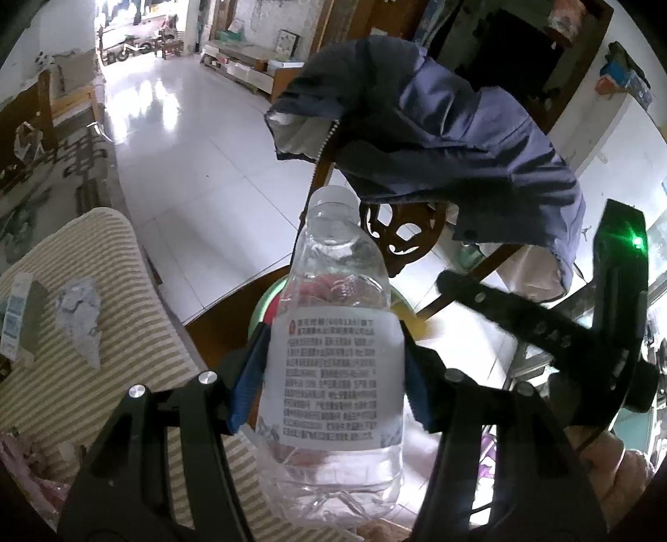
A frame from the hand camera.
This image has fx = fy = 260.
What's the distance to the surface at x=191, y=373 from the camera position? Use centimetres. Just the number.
19.5
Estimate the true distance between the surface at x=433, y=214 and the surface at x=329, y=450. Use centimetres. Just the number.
42.1
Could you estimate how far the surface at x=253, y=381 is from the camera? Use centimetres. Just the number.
8.7
